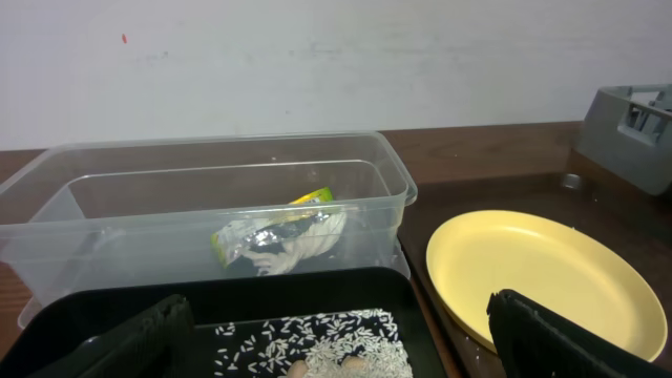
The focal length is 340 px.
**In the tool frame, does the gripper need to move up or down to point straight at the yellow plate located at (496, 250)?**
down

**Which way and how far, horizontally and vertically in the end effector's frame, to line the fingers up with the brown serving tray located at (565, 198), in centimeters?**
right by 28.8; down by 12.8

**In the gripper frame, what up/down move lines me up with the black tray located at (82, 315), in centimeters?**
down by 11.9

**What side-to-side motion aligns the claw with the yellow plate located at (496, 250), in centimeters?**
right by 16.1

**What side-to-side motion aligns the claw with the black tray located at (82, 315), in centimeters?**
left by 18.7

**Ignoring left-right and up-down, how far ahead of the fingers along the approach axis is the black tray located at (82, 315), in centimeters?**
11.0

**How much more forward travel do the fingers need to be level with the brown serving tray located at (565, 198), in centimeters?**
31.2

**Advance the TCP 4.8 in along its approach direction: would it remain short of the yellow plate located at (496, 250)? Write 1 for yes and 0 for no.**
1

